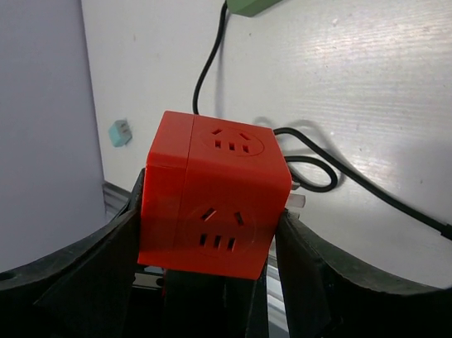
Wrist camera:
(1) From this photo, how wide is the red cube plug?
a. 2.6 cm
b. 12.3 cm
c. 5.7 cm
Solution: c.
